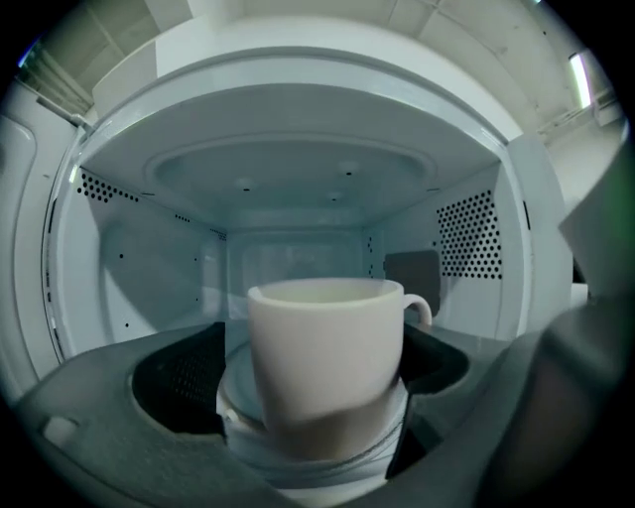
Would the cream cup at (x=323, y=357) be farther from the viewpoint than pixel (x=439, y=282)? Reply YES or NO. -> NO
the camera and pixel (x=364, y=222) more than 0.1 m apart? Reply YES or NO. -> YES
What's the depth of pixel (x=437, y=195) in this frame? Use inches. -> 4.7 in
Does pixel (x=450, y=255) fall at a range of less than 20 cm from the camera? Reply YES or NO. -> YES
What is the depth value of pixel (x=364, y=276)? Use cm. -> 29.4 cm
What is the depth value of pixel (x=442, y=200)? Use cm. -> 11.4 cm
